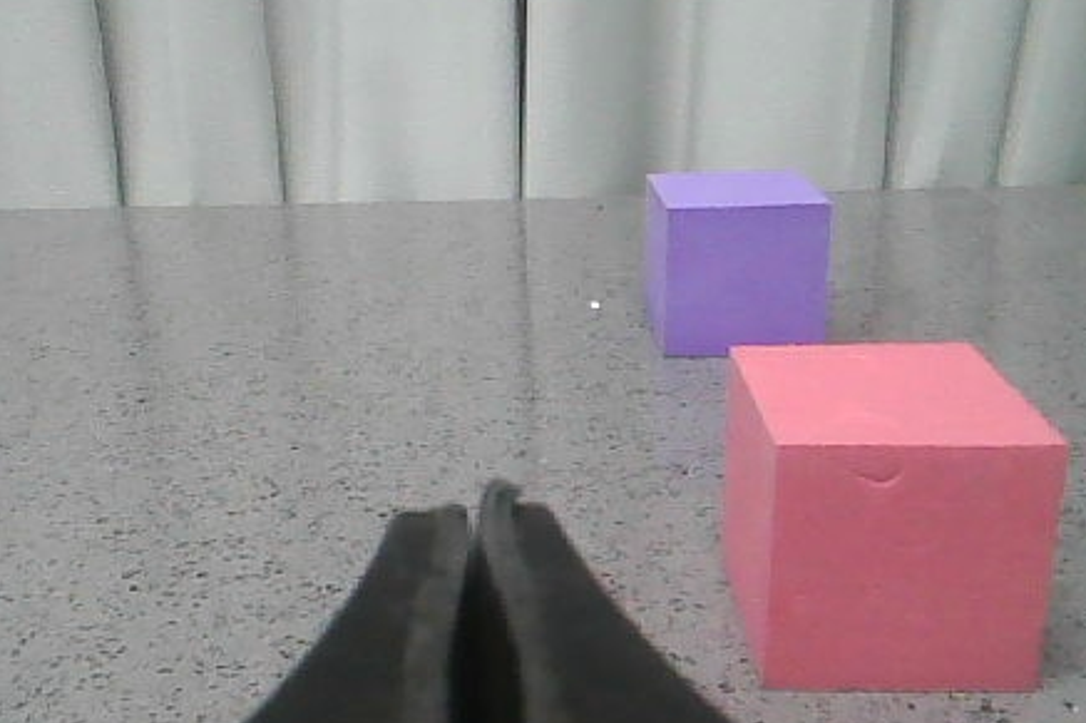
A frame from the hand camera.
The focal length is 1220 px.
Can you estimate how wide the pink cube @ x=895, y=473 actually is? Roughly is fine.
about 3 inches
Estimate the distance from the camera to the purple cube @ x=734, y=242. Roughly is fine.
about 18 inches
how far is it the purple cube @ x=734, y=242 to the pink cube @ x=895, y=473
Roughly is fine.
about 8 inches
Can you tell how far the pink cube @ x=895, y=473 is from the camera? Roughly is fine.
about 10 inches
